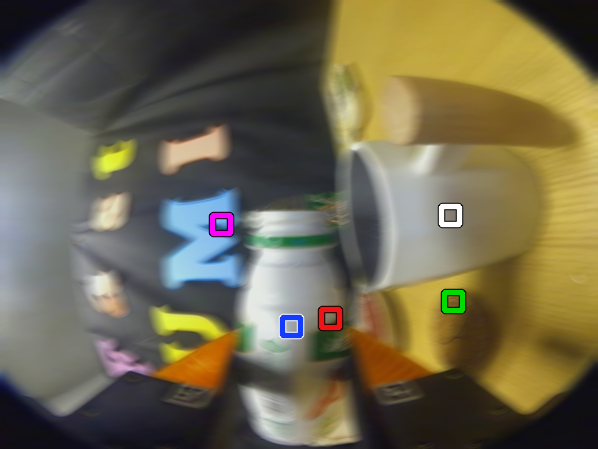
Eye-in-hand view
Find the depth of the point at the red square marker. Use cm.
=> 10.0 cm
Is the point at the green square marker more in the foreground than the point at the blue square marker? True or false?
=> False
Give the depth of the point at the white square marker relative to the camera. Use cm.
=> 7.9 cm
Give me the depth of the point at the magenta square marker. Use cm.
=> 75.0 cm
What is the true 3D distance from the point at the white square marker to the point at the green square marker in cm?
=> 13.5 cm
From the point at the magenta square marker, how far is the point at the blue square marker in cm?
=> 70.3 cm
